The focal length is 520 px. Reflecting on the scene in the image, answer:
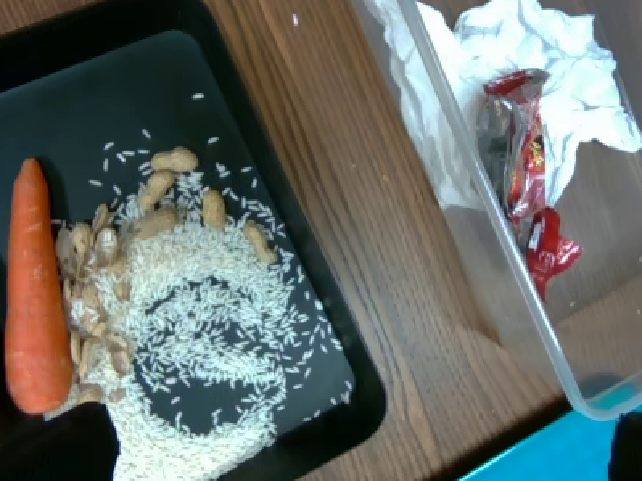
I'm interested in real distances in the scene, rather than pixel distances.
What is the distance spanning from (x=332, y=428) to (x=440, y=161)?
0.591 ft

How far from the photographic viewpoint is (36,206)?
0.29 metres

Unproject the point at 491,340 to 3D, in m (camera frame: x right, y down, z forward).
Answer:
(0.118, 0.069, 0.352)

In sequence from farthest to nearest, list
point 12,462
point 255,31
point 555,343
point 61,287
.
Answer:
point 255,31, point 61,287, point 555,343, point 12,462

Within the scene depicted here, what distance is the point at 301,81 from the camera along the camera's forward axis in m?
0.33

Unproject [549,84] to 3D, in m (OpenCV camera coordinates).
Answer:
(0.143, -0.098, 0.317)

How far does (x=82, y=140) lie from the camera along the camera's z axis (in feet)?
1.00

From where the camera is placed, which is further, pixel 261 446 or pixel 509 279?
pixel 261 446

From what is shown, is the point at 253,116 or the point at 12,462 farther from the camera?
the point at 253,116

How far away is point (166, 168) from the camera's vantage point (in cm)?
31.0

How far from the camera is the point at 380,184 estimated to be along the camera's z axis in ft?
1.10

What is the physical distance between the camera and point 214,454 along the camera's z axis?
0.32 m

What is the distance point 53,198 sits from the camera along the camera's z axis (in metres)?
0.30

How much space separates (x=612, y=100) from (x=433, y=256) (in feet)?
0.53

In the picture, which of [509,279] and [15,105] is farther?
[15,105]

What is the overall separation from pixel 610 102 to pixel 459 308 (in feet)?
0.57

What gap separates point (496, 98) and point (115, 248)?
0.761 feet

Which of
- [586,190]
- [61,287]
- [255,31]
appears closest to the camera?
[61,287]

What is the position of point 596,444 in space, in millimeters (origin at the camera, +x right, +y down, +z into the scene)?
(201, 150, 362)

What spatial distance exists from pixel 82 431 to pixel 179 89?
25.8cm

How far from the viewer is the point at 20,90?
0.988 ft

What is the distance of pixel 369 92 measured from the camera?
333 mm

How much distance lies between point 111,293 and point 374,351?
0.530 feet
